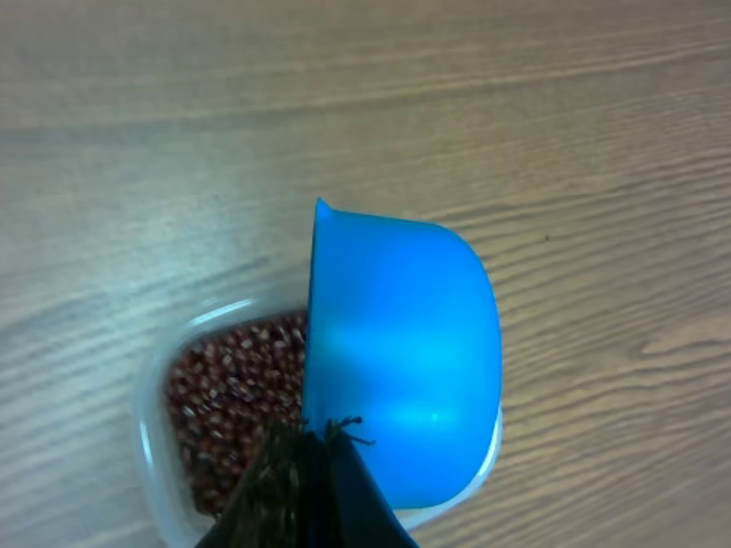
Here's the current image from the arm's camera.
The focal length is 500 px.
What's the length of the vector from the small blue scoop at x=408, y=366 to point x=256, y=79?
9.8 in
how far point x=285, y=258 from point x=113, y=395
4.7 in
How far do you reckon point x=110, y=477 is from point x=632, y=175?
15.9 in
Which is the closer of the two, point x=113, y=395 or the small blue scoop at x=408, y=366?
the small blue scoop at x=408, y=366
If I'm looking through this camera, how far away is point x=495, y=486?
12.3 in
Determine whether point x=434, y=37 or point x=110, y=477 is closer to the camera.
point x=110, y=477
Quick one: depth of point x=285, y=258?
11.4 in
Estimate, in the real 3D scene, the distance from point x=495, y=486 to point x=434, y=37.
11.8 in
